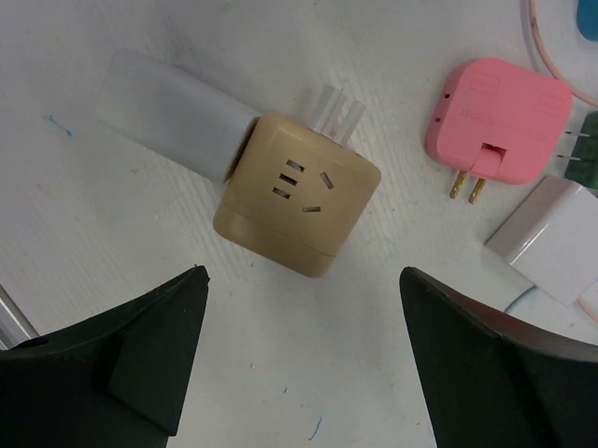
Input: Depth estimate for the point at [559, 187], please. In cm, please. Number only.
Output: 20.1
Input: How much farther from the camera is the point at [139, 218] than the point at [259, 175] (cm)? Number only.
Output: 6.1
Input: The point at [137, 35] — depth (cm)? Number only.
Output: 17.7
